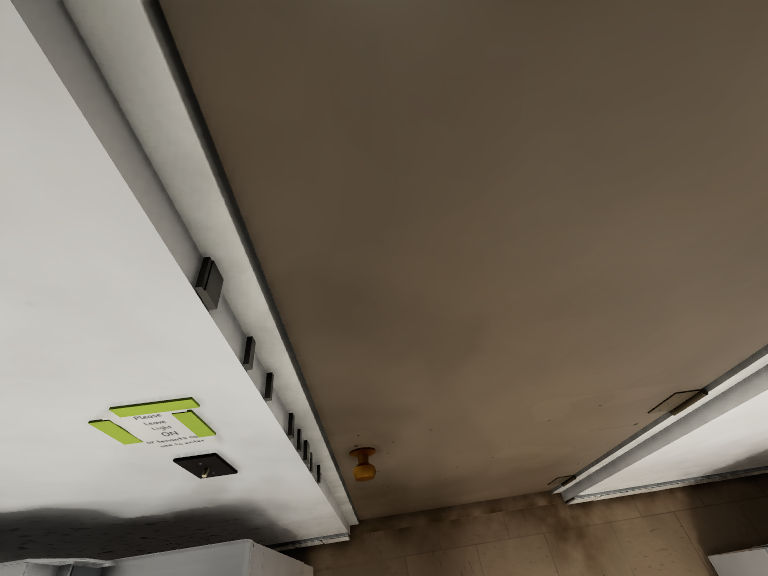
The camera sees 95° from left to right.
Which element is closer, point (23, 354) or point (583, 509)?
point (23, 354)

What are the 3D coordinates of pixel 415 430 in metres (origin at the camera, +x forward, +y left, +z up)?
(0.797, -0.071, -0.322)

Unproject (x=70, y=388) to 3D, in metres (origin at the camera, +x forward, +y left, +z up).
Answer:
(0.400, 0.356, -0.114)

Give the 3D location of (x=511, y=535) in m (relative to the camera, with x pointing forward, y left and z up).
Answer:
(1.532, -0.554, -1.075)

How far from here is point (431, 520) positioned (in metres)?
1.57

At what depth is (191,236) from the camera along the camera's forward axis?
314 mm

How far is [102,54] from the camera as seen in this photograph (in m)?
0.21

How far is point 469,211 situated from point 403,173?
0.08m

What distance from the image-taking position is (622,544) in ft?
4.94

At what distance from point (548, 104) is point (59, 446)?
0.74 metres

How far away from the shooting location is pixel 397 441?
83.7 cm

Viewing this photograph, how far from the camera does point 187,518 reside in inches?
36.39

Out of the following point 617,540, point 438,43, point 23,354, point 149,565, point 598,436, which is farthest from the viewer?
point 617,540

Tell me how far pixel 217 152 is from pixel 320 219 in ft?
0.33

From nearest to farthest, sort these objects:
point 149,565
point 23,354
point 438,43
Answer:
point 438,43 < point 23,354 < point 149,565

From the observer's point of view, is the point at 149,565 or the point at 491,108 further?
the point at 149,565

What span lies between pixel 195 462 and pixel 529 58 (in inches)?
28.65

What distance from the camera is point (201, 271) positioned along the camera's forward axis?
320 millimetres

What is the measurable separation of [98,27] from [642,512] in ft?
7.33

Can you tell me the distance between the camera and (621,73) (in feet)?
0.88

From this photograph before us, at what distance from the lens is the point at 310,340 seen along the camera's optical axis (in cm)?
47.9

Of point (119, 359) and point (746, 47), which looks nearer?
point (746, 47)

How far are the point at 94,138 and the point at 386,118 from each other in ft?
0.62
